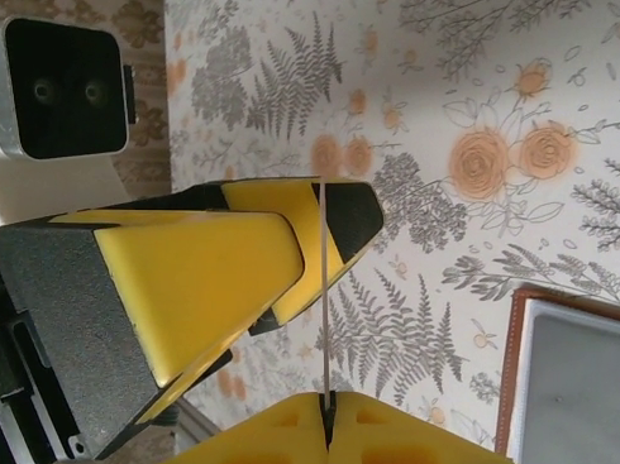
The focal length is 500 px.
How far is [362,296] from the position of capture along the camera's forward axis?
14.90 inches

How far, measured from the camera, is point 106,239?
0.10 meters

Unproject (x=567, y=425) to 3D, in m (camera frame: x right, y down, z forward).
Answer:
(0.128, 0.096, 0.241)

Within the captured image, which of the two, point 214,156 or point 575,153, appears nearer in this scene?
point 575,153

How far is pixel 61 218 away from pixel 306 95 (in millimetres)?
320

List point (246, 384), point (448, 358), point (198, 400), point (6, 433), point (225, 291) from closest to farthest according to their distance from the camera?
point (225, 291)
point (6, 433)
point (448, 358)
point (246, 384)
point (198, 400)

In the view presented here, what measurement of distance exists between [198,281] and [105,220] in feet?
0.10

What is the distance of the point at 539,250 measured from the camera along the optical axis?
0.845 ft

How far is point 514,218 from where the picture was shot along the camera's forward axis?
0.27m

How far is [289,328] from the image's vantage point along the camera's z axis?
1.535 feet

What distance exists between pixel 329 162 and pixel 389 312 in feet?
0.42

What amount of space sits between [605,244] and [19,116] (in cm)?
24.5

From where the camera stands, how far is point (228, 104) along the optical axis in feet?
1.76

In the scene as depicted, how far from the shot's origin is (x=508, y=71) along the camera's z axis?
0.26 meters

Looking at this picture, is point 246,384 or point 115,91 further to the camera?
point 246,384

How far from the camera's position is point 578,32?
23.2 cm

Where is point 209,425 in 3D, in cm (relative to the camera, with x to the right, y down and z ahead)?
(-13.2, 25.4, 64.9)

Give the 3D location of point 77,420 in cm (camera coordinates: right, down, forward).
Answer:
(-5.4, 4.4, 11.6)

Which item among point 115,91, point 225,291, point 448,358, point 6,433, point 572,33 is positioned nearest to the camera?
point 225,291

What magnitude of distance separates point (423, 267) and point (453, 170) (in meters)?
0.07

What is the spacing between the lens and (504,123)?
269 millimetres

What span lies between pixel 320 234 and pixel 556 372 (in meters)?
0.16

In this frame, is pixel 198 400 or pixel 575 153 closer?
pixel 575 153
